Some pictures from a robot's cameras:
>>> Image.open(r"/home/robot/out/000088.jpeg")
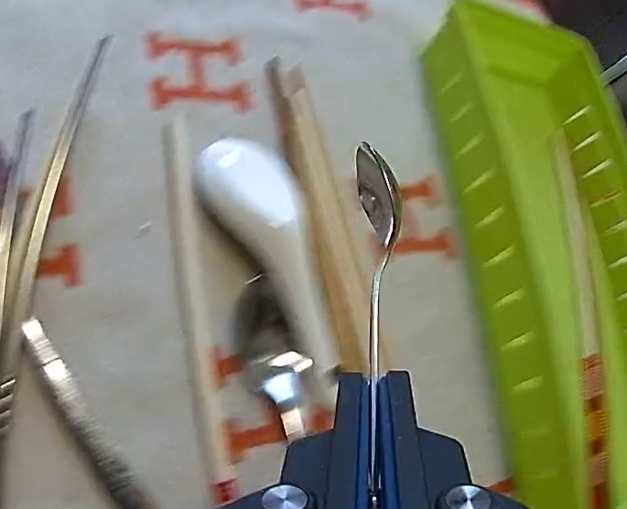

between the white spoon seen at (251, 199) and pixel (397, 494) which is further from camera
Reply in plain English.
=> That would be the white spoon seen at (251, 199).
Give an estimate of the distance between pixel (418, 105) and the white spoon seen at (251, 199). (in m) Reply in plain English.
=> Somewhere around 0.134 m.
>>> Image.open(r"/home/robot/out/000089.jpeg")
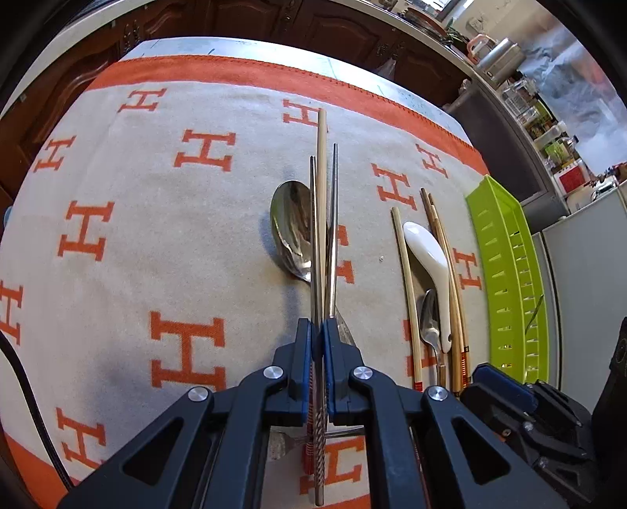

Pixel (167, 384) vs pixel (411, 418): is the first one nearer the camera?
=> No.
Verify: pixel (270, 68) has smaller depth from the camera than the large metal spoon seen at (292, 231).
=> No.
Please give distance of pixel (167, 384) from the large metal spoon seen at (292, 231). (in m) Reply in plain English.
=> Around 0.121 m, point to point.
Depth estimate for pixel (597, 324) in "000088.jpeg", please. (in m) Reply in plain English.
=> 0.304 m, roughly.
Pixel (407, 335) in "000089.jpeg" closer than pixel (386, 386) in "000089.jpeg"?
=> No.
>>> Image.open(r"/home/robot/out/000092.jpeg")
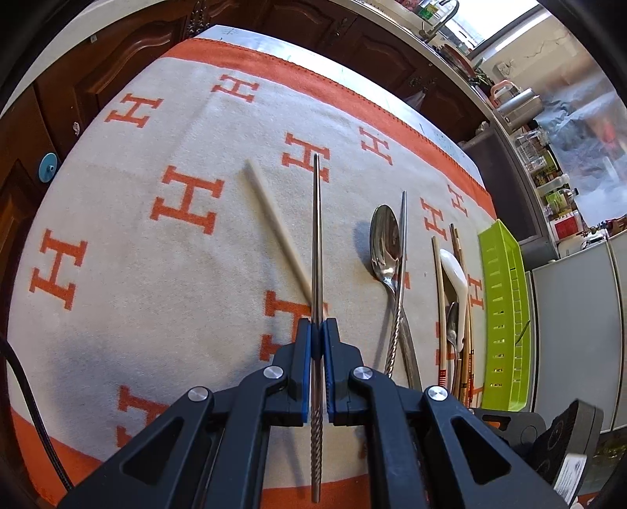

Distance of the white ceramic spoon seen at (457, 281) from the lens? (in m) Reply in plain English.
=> Approximately 0.235 m.
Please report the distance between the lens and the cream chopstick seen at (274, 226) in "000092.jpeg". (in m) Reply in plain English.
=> 0.172 m, roughly.
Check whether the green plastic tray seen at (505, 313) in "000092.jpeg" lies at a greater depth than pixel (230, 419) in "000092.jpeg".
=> Yes.
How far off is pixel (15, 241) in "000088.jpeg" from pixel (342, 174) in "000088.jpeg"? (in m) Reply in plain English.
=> It's about 0.152 m.
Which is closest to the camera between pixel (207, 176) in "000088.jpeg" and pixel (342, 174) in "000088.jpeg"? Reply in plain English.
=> Pixel (207, 176) in "000088.jpeg", I think.
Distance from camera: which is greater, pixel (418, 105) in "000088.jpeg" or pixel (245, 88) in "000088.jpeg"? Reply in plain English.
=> Pixel (418, 105) in "000088.jpeg", I'd say.
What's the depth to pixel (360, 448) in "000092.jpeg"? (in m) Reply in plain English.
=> It's roughly 0.149 m from the lens.
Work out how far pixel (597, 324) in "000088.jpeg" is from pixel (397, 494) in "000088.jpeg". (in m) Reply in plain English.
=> Roughly 0.270 m in a straight line.
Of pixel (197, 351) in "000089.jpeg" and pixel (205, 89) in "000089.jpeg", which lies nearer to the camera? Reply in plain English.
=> Pixel (197, 351) in "000089.jpeg" is in front.
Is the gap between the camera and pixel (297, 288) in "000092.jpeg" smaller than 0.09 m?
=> No.
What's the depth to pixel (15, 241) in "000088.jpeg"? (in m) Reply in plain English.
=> I'd estimate 0.194 m.
